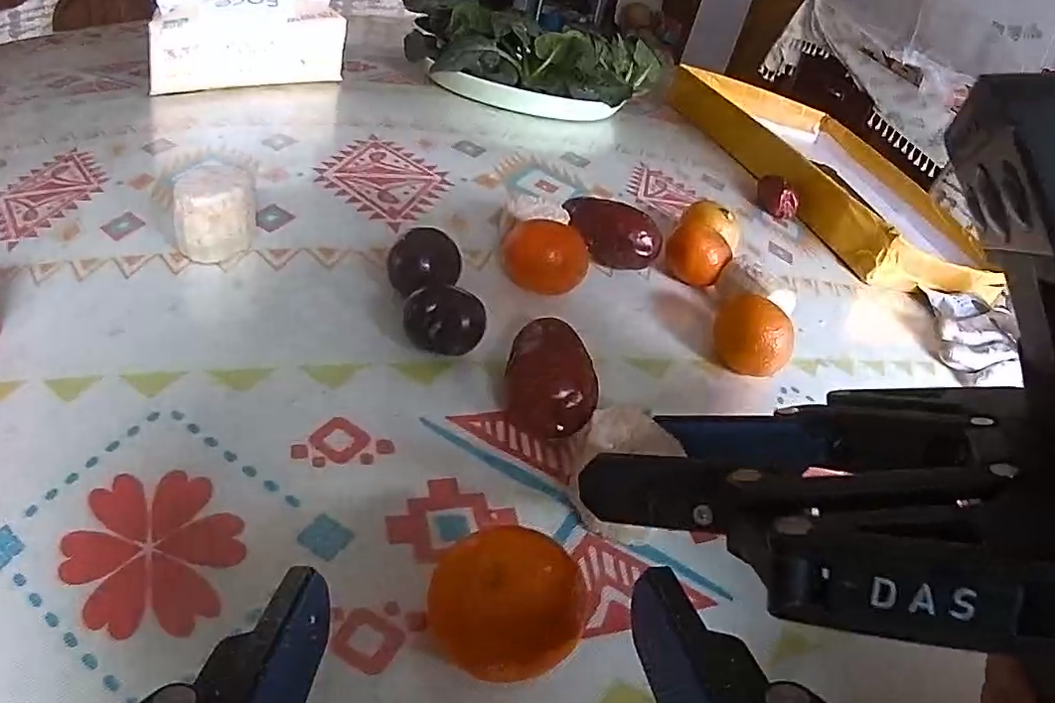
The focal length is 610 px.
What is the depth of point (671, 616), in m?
0.094
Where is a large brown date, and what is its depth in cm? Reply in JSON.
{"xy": [552, 387], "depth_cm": 18.4}
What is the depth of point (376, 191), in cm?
28.6
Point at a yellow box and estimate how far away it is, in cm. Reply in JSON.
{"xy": [718, 104], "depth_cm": 46.0}
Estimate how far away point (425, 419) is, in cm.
19.3
